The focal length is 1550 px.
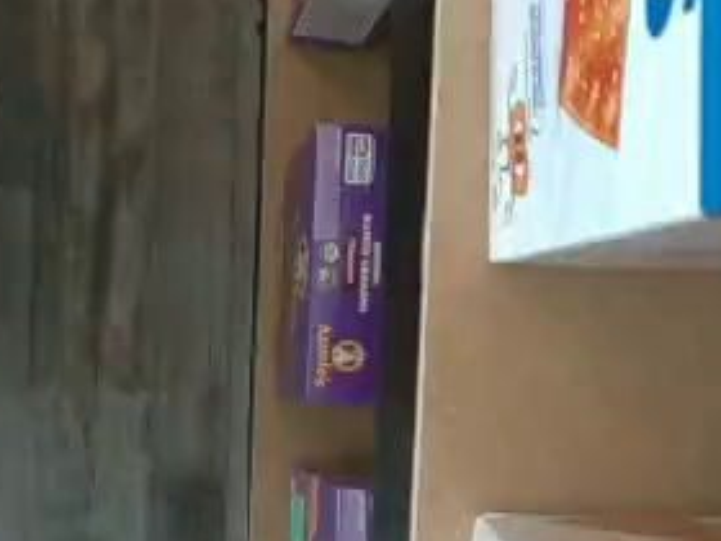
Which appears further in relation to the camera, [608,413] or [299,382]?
[299,382]

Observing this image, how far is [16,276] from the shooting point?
1.027 meters

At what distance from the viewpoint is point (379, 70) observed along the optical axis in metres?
0.989

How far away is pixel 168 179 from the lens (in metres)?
1.043

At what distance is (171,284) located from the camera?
103.9 cm

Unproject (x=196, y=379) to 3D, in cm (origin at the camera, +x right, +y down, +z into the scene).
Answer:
(-10.7, 7.2, 103.7)

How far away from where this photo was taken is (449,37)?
12.91 inches

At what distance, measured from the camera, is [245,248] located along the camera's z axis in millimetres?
1047

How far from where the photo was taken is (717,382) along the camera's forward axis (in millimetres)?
328

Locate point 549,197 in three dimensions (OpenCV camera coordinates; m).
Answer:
(0.033, -0.013, 0.272)

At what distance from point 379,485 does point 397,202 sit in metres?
0.069

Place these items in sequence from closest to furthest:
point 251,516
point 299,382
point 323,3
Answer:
point 299,382
point 323,3
point 251,516

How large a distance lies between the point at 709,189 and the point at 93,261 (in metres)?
0.870

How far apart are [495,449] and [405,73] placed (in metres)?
0.098

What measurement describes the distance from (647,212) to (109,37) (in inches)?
33.99

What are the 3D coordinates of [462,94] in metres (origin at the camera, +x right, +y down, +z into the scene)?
(0.021, -0.037, 0.327)

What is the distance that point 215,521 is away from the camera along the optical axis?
3.390ft

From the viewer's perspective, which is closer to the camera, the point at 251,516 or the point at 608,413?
the point at 608,413

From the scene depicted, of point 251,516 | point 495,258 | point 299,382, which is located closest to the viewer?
point 495,258

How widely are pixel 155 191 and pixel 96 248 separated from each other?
0.052 m

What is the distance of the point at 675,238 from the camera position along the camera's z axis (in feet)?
0.748

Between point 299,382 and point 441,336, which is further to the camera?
point 299,382

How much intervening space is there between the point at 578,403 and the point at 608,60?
0.109 m
